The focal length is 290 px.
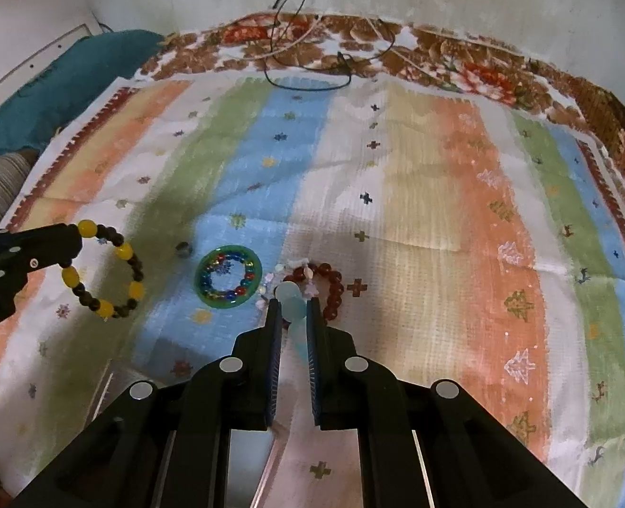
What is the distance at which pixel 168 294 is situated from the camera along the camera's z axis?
279 mm

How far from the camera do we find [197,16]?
67.0cm

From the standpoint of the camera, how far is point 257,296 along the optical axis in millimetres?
275

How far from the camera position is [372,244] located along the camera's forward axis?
0.991 ft

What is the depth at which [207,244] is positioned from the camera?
0.313 metres

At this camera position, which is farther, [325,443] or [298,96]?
[298,96]

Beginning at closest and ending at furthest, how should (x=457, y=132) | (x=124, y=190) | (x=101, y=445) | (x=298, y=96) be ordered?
(x=101, y=445)
(x=124, y=190)
(x=457, y=132)
(x=298, y=96)

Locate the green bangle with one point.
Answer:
(229, 279)

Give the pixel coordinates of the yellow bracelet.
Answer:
(110, 269)

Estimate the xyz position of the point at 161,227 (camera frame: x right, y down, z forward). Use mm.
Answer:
(-187, -32, 328)

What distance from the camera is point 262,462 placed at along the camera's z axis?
7.41 inches

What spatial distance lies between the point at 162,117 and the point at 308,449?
0.586 metres

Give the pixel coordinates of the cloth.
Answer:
[418, 196]

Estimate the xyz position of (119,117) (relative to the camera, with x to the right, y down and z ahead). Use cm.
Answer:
(-43.8, -30.6, 50.3)

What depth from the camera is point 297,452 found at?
196mm

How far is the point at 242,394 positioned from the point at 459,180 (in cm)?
38.8

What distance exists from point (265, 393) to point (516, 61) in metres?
0.960

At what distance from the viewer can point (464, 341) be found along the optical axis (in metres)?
0.243

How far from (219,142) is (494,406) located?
49.4 centimetres

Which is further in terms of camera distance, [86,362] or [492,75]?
[492,75]
